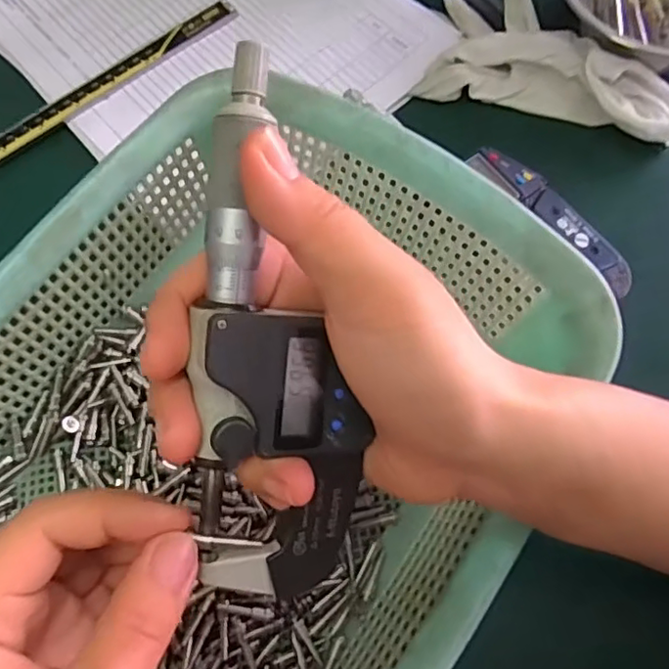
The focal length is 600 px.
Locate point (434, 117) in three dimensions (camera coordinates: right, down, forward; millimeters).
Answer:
(61, -133, 375)

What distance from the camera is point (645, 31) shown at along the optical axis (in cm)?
35.9

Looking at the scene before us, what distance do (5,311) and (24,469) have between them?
8.7cm

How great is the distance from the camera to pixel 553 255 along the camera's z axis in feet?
0.83

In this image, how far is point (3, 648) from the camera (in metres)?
0.16

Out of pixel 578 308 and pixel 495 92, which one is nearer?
pixel 578 308

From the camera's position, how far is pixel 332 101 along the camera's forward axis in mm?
265

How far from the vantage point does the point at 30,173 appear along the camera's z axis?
0.36 m

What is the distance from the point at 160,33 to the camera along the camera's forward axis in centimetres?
38.5

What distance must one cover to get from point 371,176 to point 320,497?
0.504 ft

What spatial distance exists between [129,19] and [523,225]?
0.969 ft

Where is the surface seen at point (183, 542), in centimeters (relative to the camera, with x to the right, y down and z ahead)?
(-4.4, 6.1, 17.5)

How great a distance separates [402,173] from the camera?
10.61 inches

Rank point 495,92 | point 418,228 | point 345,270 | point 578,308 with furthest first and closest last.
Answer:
point 495,92 > point 418,228 > point 578,308 > point 345,270

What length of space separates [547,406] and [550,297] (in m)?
0.10

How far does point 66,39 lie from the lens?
379 millimetres

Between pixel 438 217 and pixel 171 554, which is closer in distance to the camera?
pixel 171 554

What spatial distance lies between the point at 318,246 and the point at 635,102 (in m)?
0.29

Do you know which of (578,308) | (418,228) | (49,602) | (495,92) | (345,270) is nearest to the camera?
(345,270)

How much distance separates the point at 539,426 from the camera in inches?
6.78

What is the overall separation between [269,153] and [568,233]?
231 mm

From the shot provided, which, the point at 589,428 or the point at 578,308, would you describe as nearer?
the point at 589,428

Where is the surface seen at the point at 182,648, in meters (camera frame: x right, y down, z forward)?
(-0.064, 0.133, 0.251)
